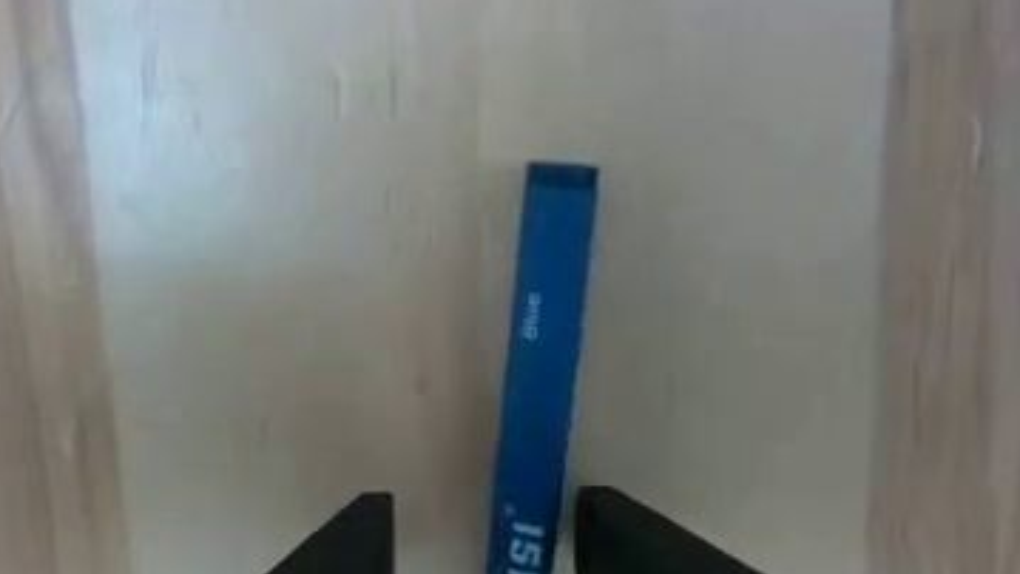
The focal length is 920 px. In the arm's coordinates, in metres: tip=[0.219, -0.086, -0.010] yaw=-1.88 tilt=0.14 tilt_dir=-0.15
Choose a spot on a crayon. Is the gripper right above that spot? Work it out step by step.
Crayon: at (521, 501)
Spot straight below the gripper: (481, 530)
Error right in the picture ~ 0.004 m
Error up in the picture ~ 0.006 m
Picture right, in the arm's axes = (cos(yaw), sin(yaw)) = (cos(-1.88), sin(-1.88)) = (-0.304, -0.953)
Picture up, in the arm's axes = (-sin(yaw), cos(yaw)) = (0.953, -0.304)
Move = error right * picture right + error up * picture up = 0.004 * (-0.304, -0.953) + 0.006 * (0.953, -0.304) = (0.005, -0.006) m
Goal = tip + move = (0.219, -0.086) + (0.005, -0.006) = (0.224, -0.092) m
Distance to move = sqrt(0.005**2 + (-0.006)**2) = 0.008 m
Lined up (within 0.02 m)? 0.008 < 0.02, so yes
